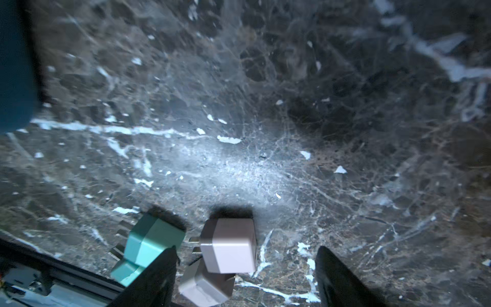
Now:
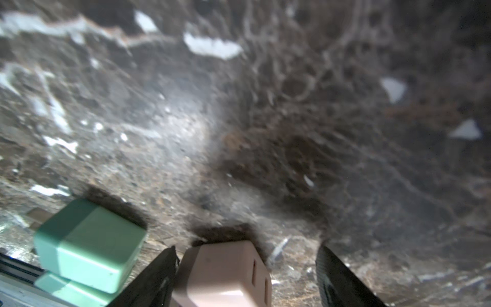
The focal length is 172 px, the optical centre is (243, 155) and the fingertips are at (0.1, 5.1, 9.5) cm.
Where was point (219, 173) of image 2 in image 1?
[232, 194]
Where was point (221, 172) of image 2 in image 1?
[232, 193]
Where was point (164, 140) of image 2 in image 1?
[203, 178]
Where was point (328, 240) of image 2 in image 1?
[294, 229]
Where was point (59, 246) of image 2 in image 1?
[143, 241]
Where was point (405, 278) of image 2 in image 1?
[343, 252]
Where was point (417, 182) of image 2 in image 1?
[329, 193]
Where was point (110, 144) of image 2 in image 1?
[172, 181]
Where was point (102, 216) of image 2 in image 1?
[161, 224]
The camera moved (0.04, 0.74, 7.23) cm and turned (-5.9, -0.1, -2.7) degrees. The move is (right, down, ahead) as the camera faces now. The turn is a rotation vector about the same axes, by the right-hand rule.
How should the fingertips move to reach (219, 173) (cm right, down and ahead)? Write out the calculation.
Same point in image 1: (232, 194)
Lens distortion: small
Corrected for the turn = (232, 194) rotated by (5.9, 0.1, 2.7) degrees = (231, 175)
Parallax in x = 231 - 219 = 12 px
Pixels from centre = 231 - 243 = -12 px
Depth = (focal length * move right - pixels from centre * move ahead) / parallax = (172 * 0.04 - (-12) * 7.23) / 12 = (6.88 - (-86.76)) / 12 = 93.64 / 12 = 7.8 cm
Right of the camera = (x - centre x) * depth / focal length = (219 - 243) * 7.8 / 172 = -1.1 cm
Down from the camera = (y - centre y) * depth / focal length = (173 - 155) * 7.8 / 172 = 0.8 cm
Offset = (right, down, depth) - fingertips = (-1.1, 0.8, 7.8) - (0.1, 5.1, 9.5) = (-1.2, -4.3, -1.7) cm
Between the fingers? no
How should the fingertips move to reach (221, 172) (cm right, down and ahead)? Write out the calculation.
Same point in image 1: (232, 193)
Lens distortion: small, but non-square pixels can throw off triangulation
Depth by eye ≈ 7.8 cm
Right of the camera = (x - centre x) * depth / focal length = (221 - 243) * 7.8 / 172 = -1.0 cm
Down from the camera = (y - centre y) * depth / focal length = (172 - 155) * 7.8 / 172 = 0.8 cm
Offset = (right, down, depth) - fingertips = (-1.0, 0.8, 7.8) - (0.1, 5.1, 9.5) = (-1.1, -4.3, -1.7) cm
Between the fingers? no
